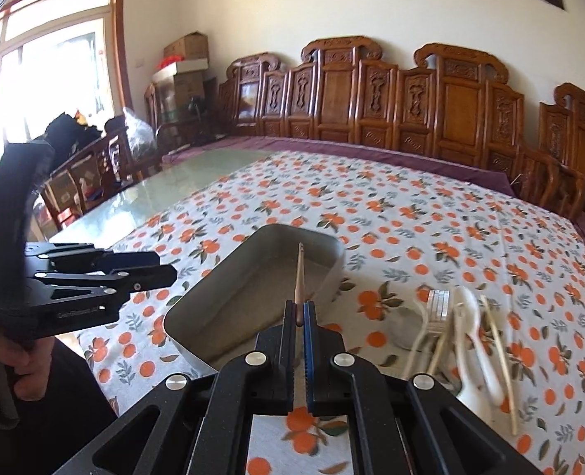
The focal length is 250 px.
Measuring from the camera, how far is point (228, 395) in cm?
6.0

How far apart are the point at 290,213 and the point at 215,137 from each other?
1595 mm

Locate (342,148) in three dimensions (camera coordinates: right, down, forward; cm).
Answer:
(25.4, -45.7, 123.4)

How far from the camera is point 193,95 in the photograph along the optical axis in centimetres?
173.6

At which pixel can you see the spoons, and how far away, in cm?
(475, 339), 21.3 cm

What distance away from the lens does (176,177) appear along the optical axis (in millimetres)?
771

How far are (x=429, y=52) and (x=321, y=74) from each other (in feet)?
2.181

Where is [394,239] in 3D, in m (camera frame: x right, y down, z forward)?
(0.166, 0.002, 0.390)

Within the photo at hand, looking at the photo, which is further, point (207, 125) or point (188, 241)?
point (207, 125)

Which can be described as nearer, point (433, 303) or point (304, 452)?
point (304, 452)

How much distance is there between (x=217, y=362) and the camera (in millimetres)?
237

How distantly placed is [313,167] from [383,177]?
198 mm

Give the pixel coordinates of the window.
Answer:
[40,63]

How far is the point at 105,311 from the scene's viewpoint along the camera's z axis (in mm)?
106

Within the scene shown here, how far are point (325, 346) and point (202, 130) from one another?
81.58 inches

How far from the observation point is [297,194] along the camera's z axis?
558 mm

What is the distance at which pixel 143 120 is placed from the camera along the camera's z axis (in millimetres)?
1775

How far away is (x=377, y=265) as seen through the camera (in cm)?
34.3

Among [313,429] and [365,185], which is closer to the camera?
[313,429]
